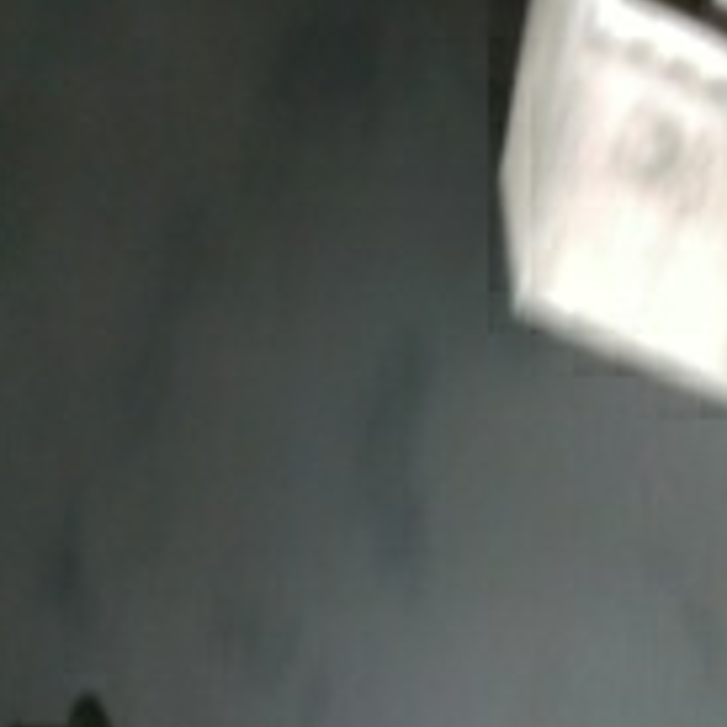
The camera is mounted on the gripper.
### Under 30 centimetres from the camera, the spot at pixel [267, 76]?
Yes

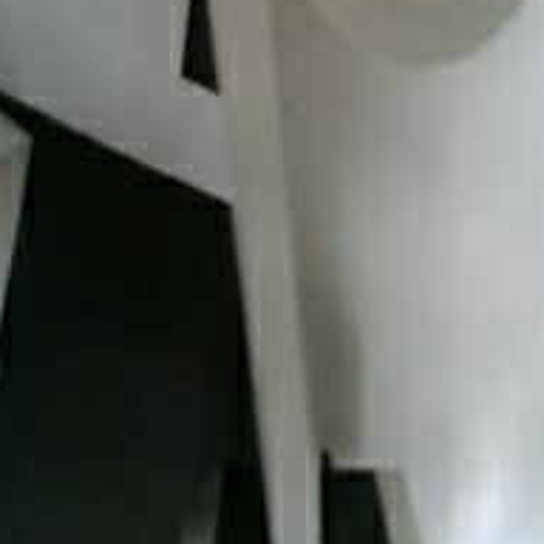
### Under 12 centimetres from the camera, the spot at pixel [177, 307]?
Yes

